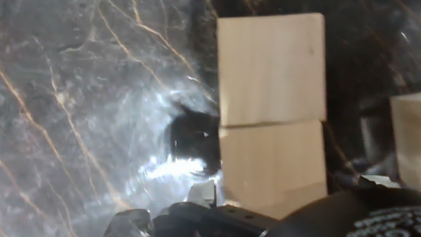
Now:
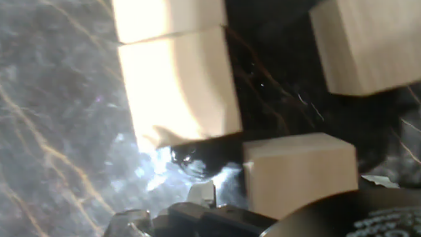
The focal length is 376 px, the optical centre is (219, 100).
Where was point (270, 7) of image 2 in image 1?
[352, 87]
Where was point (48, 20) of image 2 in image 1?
[134, 76]
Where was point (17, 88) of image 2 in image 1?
[95, 138]
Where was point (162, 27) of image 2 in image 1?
[263, 115]
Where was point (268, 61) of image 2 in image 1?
[343, 140]
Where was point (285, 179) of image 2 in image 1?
out of view
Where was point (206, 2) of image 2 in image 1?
[309, 95]
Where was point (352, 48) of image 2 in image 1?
out of view
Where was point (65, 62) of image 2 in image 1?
[145, 118]
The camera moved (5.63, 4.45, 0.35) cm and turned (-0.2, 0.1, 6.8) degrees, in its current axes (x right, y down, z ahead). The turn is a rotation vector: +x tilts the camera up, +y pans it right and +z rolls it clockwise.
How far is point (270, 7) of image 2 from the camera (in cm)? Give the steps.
Match in image 1: (352, 87)
Lens distortion: small
Corrected for the turn = (352, 87) rotated by (0.2, -0.1, -6.8) degrees = (349, 70)
Shift in x = 349 - 270 = 79 px
Pixels from centre = 349 - 219 = 130 px
Depth = (focal length · move right - pixels from centre · move ahead) / shift = (376 · 5.63 - 130 · 0.35) / 79 = (2116.88 - 45.5) / 79 = 2071.38 / 79 = 26.2 cm
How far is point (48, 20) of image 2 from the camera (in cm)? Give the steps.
Match in image 1: (134, 76)
Lens distortion: small
Corrected for the turn = (134, 76) rotated by (0.2, -0.1, -6.8) degrees = (131, 85)
Shift in x = 131 - 48 = 83 px
Pixels from centre = 131 - 219 = -88 px
Depth = (focal length · move right - pixels from centre · move ahead) / shift = (376 · 5.63 - (-88) · 0.35) / 83 = (2116.88 - (-30.8)) / 83 = 2147.68 / 83 = 25.9 cm
